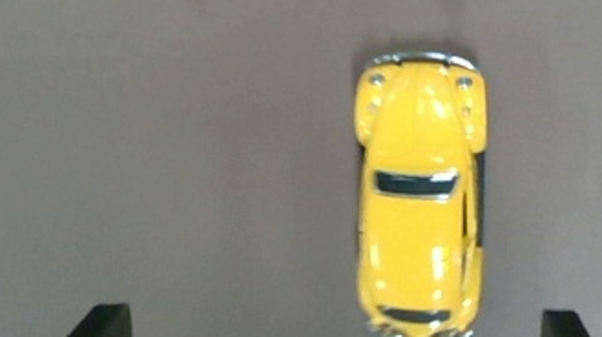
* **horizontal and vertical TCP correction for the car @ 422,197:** Right by 22 millimeters / up by 8 millimeters.
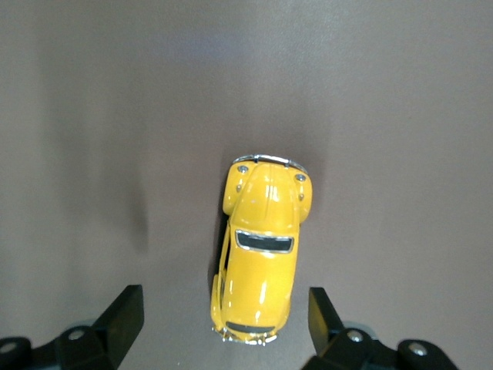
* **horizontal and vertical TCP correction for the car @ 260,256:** Right by 17 millimeters / up by 28 millimeters.
